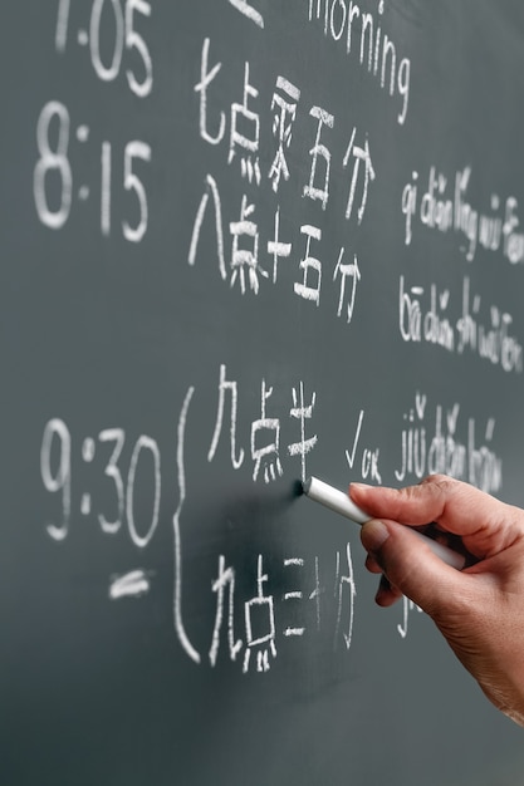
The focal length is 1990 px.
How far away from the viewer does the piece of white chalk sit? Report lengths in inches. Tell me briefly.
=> Depth: 30.5 inches.
